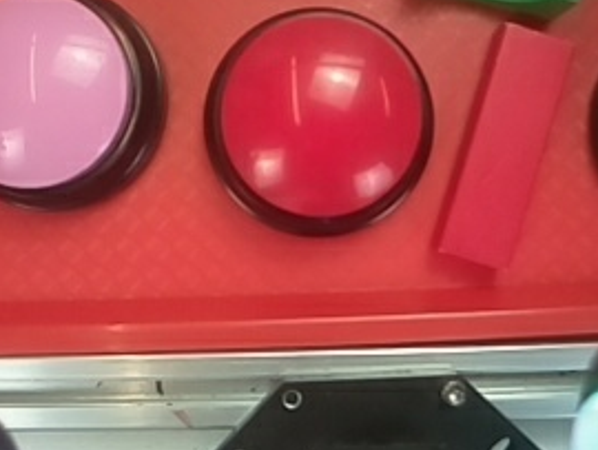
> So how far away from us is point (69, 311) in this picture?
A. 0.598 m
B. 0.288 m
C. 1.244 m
B. 0.288 m
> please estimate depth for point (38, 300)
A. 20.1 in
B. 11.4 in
B. 11.4 in
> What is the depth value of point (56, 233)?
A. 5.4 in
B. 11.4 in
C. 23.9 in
B. 11.4 in
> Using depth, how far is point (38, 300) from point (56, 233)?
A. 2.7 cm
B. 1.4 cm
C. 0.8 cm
A. 2.7 cm
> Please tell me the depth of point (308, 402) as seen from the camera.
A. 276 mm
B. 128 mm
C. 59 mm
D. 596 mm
A. 276 mm
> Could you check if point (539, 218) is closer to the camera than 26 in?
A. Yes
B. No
A. Yes
